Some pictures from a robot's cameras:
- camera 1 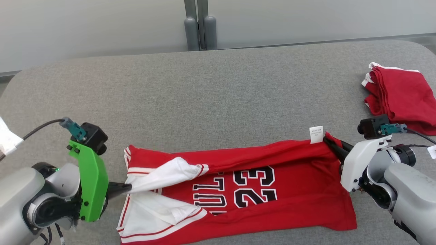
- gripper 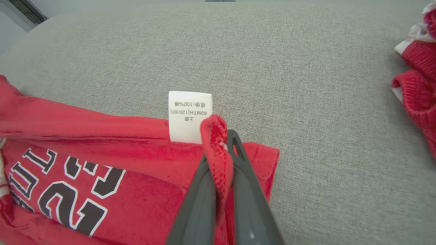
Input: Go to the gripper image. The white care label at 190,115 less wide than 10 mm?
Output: Nope
